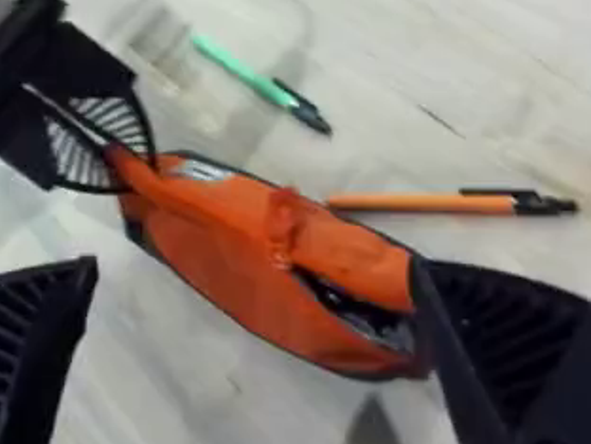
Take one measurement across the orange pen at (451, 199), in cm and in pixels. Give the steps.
Real span ~ 14.3 cm
Endpoints: (330, 196), (576, 204)
Apparent span = sqrt((576 - 330)**2 + (204 - 196)**2) = 246 px
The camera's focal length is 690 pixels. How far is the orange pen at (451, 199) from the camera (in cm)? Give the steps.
Depth = focal length * real span / apparent span = 690 * 14.3 / 246 = 40.1 cm
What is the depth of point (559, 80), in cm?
42.2
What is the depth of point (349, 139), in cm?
46.2
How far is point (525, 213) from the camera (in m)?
0.398
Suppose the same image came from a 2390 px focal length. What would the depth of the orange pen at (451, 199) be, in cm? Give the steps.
Depth = focal length * real span / apparent span = 2390 * 14.3 / 246 = 138.9 cm
